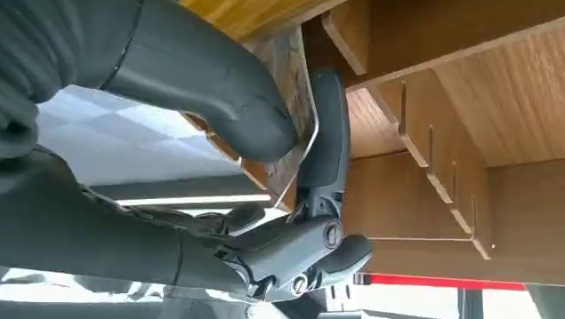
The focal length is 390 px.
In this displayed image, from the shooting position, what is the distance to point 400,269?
9.98 inches

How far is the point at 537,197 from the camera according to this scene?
213mm

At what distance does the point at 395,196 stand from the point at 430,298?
10.851ft

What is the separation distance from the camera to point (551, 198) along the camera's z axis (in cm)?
20.9

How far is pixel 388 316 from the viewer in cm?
324.7

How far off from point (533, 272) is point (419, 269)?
0.213ft

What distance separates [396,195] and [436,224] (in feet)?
0.106

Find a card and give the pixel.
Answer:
[298,120]

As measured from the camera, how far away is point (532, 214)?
212mm

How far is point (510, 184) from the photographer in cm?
22.3

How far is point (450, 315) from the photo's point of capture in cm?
300.5

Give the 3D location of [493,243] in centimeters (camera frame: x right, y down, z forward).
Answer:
(12.3, 4.9, 21.8)

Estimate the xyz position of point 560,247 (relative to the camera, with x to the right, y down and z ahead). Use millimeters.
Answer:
(150, 48, 199)

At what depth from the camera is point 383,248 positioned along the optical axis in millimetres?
266

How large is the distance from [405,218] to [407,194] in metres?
0.015
